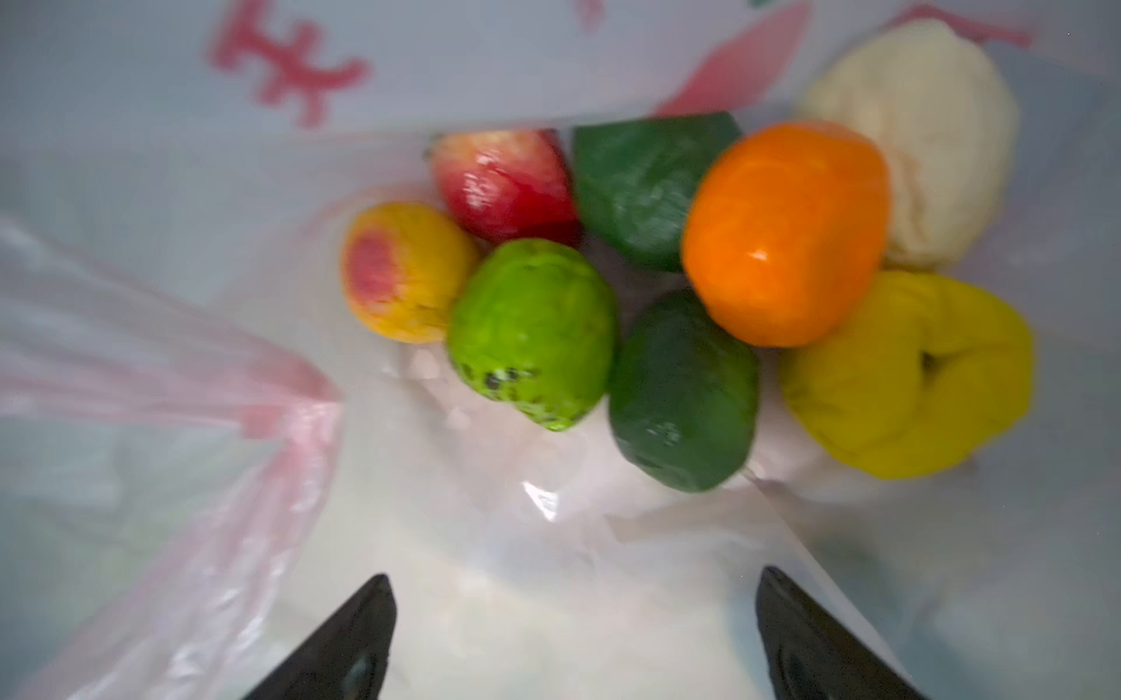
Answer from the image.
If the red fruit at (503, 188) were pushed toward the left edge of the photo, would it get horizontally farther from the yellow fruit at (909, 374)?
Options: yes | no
yes

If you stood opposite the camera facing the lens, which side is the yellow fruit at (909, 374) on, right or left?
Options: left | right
left

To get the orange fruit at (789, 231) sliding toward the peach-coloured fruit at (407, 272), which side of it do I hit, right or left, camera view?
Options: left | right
right

